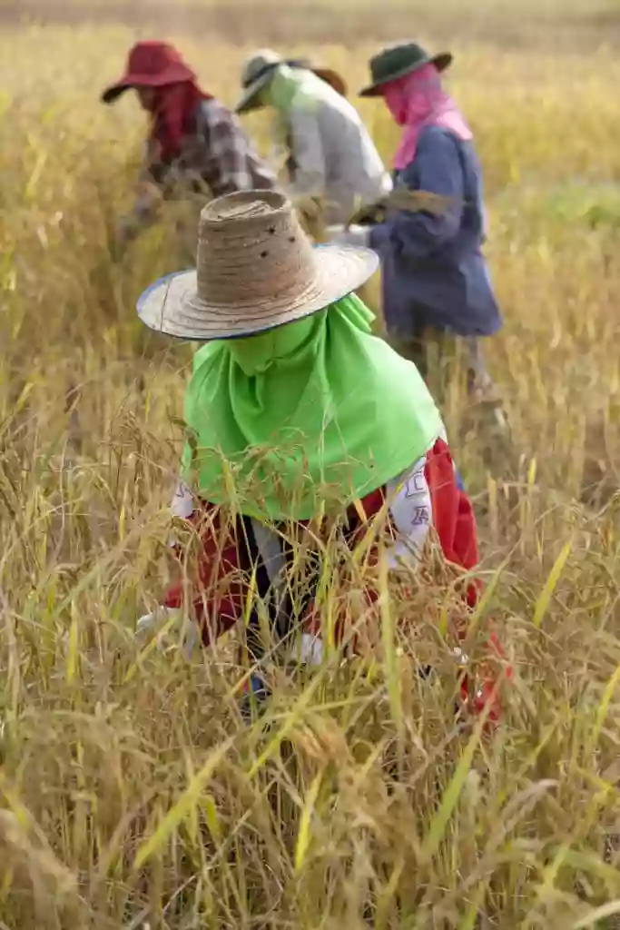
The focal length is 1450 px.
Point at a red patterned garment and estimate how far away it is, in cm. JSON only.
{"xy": [273, 558], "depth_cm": 225.6}
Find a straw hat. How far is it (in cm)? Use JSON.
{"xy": [253, 272], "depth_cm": 231.5}
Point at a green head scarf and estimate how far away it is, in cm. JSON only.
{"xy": [304, 417], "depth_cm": 237.5}
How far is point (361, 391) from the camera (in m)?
2.350
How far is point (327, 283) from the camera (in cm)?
238.7
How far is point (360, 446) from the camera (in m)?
2.333
